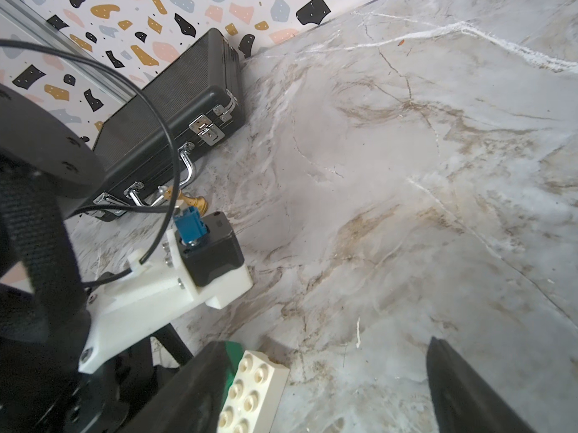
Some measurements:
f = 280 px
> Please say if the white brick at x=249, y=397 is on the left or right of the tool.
Pretty sure it's left.
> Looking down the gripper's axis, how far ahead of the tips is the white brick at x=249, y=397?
Still 2.0 inches.
